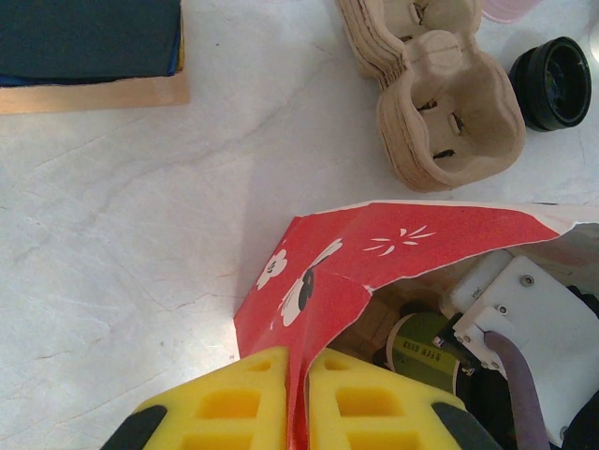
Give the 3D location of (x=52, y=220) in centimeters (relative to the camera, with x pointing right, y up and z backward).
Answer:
(-19.9, 0.4, -30.0)

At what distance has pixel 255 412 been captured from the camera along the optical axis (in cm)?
6.5

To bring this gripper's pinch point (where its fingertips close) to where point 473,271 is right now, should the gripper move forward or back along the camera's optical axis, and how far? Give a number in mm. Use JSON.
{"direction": "forward", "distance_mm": 89}

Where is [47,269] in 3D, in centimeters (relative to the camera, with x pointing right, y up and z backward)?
(-20.1, -3.5, -29.6)

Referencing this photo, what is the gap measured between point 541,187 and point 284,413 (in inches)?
17.80

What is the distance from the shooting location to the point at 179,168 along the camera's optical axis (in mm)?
325

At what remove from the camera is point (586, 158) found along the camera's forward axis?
425 millimetres

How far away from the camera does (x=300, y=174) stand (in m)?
0.349

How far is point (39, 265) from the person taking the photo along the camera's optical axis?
0.295 meters

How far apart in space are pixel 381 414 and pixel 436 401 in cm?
1.2

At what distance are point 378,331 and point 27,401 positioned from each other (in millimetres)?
287

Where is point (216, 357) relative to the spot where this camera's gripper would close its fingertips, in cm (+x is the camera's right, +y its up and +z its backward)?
(-6.8, -7.9, -22.7)

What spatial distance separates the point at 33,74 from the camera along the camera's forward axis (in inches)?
10.38

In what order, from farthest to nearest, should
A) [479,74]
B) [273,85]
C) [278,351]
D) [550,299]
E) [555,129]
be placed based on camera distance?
[555,129] → [273,85] → [479,74] → [550,299] → [278,351]

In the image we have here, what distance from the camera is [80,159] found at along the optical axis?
0.308 metres

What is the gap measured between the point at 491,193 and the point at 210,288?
12.13 inches

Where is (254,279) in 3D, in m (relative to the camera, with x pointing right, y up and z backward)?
(-0.036, -0.048, -0.332)

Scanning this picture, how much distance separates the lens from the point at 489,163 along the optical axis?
29.5 cm

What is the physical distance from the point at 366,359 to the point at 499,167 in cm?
19.4

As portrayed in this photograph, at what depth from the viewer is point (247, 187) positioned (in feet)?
1.106

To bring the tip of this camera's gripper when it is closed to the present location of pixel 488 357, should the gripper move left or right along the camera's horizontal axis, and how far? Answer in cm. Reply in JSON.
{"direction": "right", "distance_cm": 8.6}

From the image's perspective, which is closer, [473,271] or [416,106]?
[473,271]

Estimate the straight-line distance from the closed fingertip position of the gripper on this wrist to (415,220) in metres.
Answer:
0.060

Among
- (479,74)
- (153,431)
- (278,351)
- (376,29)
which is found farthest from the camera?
(479,74)

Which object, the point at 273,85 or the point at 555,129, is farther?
the point at 555,129

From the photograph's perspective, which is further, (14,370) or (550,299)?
(14,370)

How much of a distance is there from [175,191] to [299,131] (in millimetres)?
128
